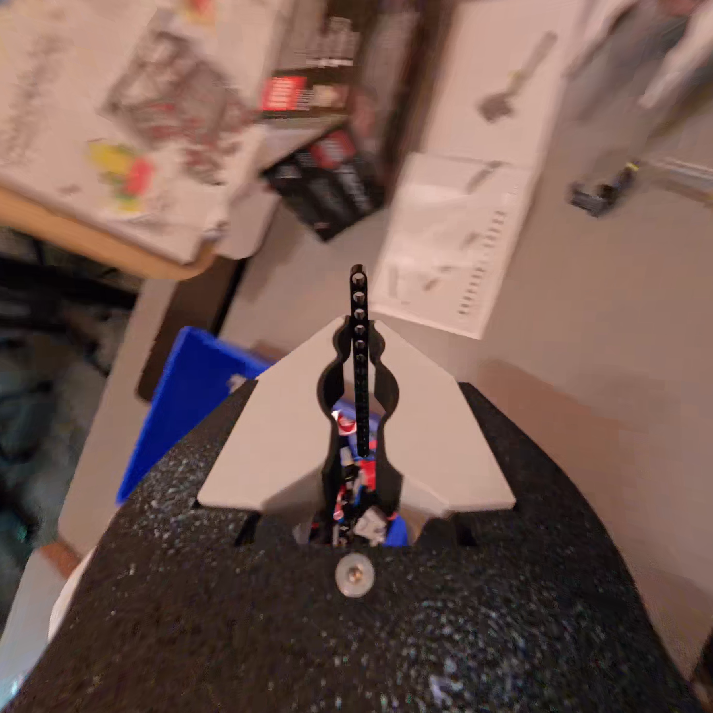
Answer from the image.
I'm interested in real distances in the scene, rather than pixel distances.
Any idea how far pixel 417,423 is from pixel 273,196? -> Approx. 44.7 cm.
Any idea how far pixel 581,200 is from pixel 7,243? -> Approx. 283.3 cm.
Any idea how far pixel 375,8 is from pixel 69,433? -> Approx. 210.0 cm.
Let me know the depth of pixel 350,1. -> Approx. 26.2 cm.
How far away does pixel 417,423 sit from the point where this was shot? -> Approx. 8.2 cm.
